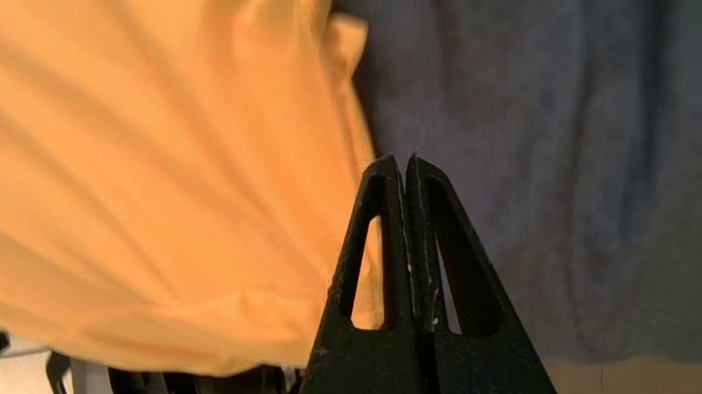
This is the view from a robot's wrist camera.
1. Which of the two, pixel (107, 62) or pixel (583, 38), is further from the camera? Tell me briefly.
Pixel (107, 62) is deeper.
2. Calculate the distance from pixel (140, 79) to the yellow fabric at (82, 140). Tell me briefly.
Roughly 3.9 cm.
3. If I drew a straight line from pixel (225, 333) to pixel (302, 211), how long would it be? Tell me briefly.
Approximately 7.4 cm.
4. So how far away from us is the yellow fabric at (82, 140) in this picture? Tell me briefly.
20.4 cm.
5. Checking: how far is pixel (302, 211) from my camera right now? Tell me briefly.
It's 19.3 cm away.
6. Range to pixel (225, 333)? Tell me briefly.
I'd say 22.8 cm.
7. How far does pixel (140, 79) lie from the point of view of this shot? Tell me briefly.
The depth is 18.9 cm.
